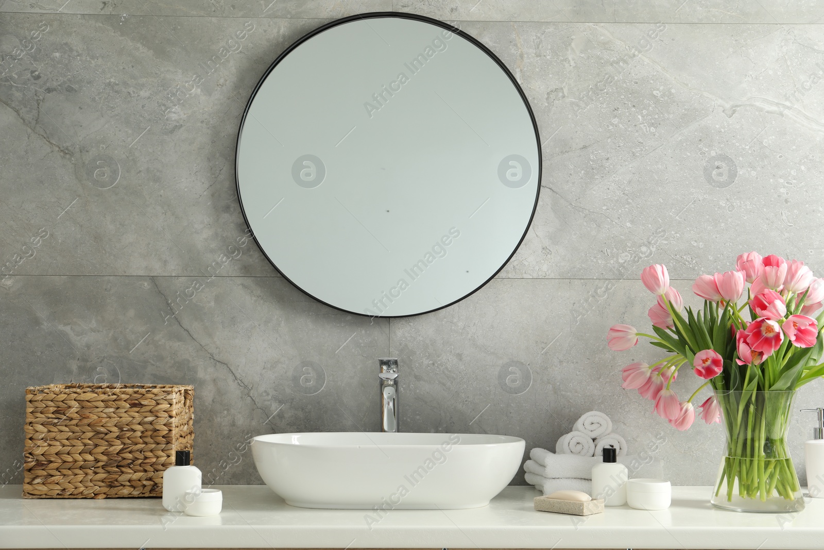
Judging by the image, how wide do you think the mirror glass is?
0.63 meters
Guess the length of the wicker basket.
0.32 meters
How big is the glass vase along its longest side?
0.22 meters
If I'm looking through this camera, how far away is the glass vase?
1.63 meters
